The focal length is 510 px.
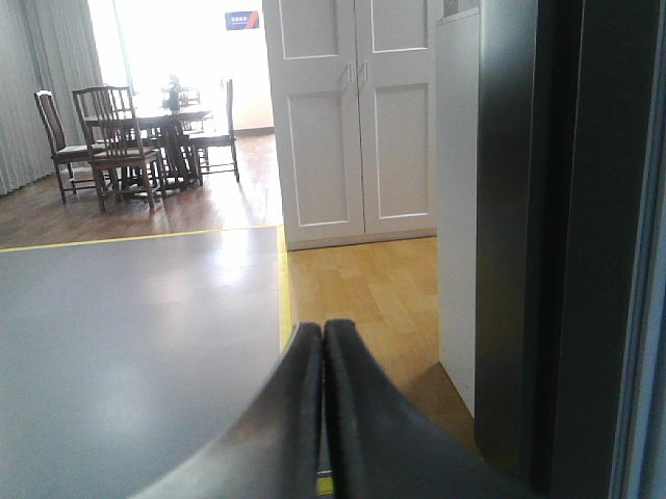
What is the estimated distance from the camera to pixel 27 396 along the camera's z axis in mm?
1793

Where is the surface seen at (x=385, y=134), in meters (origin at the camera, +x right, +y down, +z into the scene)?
(0.331, -0.506, 2.692)

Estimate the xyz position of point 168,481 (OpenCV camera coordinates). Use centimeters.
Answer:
(-2.5, 4.1, 8.3)

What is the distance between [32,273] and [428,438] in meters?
3.393

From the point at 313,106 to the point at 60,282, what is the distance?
66.12 inches

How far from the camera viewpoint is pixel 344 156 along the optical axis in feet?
8.899

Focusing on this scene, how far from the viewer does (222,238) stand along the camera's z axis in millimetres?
3216

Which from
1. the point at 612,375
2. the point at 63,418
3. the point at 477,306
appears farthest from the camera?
the point at 63,418

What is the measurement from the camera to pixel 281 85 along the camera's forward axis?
2.579 m

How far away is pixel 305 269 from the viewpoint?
2.578 metres

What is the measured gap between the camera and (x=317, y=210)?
2.786m

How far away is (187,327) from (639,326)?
205.7 cm

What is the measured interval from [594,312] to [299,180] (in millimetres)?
2474

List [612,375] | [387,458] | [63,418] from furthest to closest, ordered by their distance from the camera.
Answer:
[63,418]
[612,375]
[387,458]

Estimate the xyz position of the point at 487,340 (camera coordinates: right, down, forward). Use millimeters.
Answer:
(372, 250, 1161)

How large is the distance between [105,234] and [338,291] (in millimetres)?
2094

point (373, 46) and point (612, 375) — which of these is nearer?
point (612, 375)

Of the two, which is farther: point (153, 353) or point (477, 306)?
point (153, 353)

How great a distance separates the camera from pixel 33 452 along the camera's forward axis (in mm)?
1528

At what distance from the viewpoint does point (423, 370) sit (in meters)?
1.689

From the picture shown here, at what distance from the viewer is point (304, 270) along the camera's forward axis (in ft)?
8.419

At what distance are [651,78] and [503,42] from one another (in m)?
0.714

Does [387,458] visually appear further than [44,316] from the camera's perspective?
No
